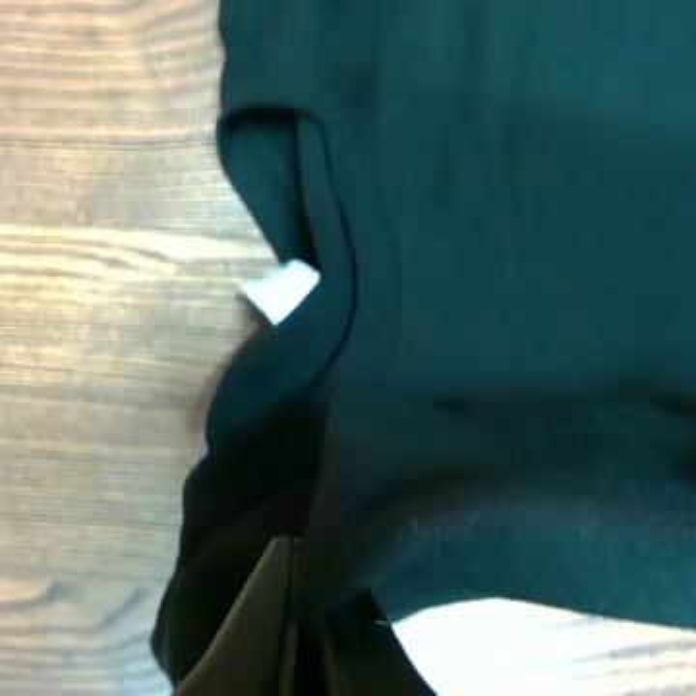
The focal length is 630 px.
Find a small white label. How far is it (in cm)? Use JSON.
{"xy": [277, 292], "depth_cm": 27.5}
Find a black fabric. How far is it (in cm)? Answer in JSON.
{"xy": [573, 412], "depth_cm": 26.8}
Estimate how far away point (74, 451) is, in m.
0.28
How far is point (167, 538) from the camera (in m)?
0.28
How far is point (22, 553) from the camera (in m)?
0.28
